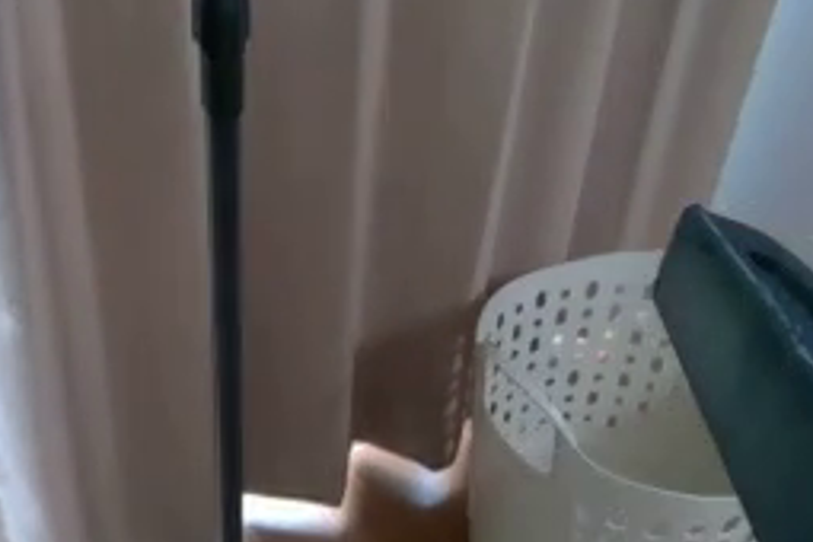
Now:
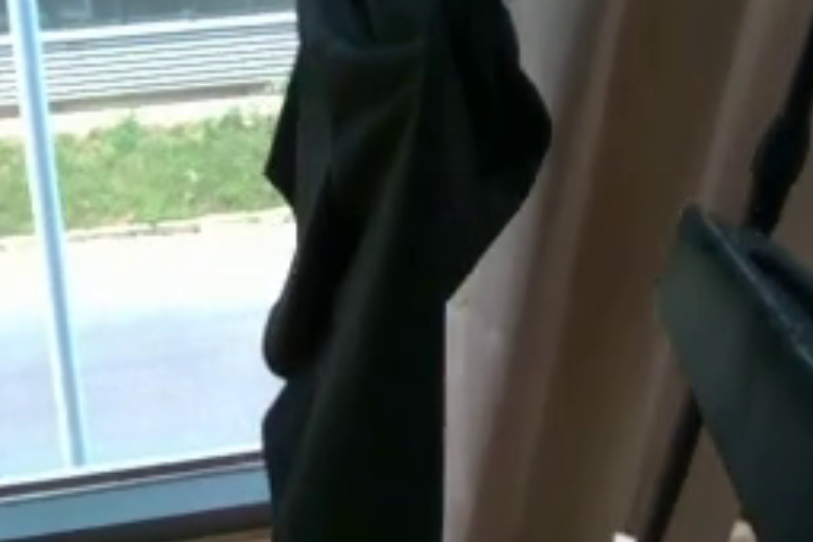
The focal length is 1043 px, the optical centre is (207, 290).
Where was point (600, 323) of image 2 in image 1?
[142, 269]
